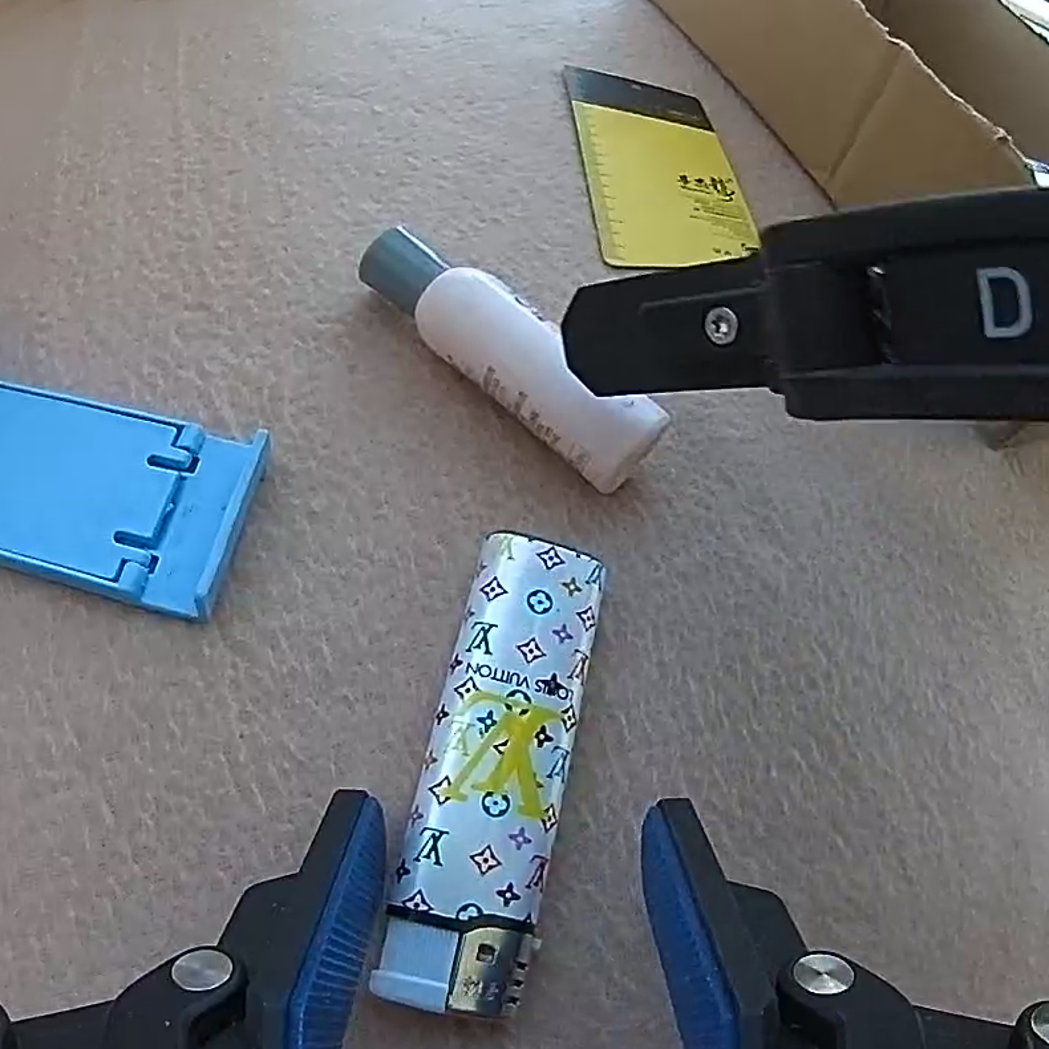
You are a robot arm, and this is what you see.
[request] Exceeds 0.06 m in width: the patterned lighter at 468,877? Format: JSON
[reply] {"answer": false}
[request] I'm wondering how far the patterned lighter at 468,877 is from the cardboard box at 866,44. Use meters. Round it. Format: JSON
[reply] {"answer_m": 0.27}
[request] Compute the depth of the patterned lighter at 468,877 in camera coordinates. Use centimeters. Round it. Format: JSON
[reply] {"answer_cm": 13}
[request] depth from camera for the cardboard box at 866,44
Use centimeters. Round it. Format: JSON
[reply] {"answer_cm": 21}
